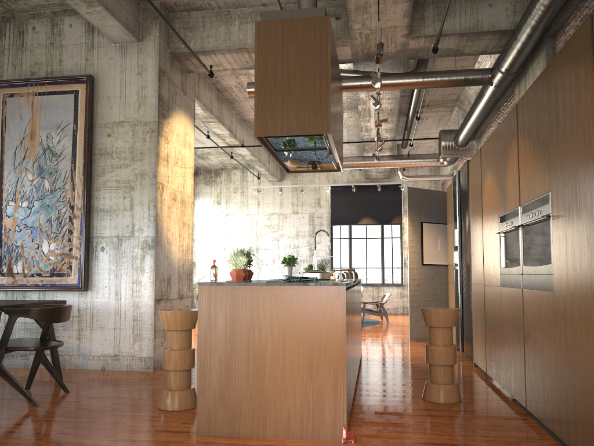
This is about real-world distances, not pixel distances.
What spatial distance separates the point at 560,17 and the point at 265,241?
13.3 metres

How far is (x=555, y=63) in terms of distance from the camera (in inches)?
155

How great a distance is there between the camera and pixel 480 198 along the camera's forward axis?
681 centimetres

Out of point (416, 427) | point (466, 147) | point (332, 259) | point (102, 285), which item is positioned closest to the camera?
point (416, 427)

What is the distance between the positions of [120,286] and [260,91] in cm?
404

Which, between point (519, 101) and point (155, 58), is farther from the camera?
point (155, 58)

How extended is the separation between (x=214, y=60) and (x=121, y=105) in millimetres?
1633

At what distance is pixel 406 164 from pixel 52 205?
29.8 feet

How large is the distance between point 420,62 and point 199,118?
484 cm

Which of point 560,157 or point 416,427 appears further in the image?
point 416,427

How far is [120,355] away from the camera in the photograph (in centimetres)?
717

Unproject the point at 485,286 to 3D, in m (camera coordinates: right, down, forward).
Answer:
(2.40, 0.60, 6.54)

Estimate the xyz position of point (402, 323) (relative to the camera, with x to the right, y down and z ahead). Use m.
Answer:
(2.91, 2.30, 14.20)

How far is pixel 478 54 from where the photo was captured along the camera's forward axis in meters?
7.82

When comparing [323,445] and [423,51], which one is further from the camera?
[423,51]

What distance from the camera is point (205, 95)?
405 inches

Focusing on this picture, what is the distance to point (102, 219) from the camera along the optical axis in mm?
7357

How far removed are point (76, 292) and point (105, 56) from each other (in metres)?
3.46

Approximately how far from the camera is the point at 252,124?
13.5 m

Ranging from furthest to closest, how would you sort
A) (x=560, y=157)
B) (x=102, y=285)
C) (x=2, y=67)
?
(x=2, y=67) → (x=102, y=285) → (x=560, y=157)

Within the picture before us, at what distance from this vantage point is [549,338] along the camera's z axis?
13.6 feet

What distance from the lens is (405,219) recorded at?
17.7m

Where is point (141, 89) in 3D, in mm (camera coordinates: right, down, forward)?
(-2233, -2154, 7399)
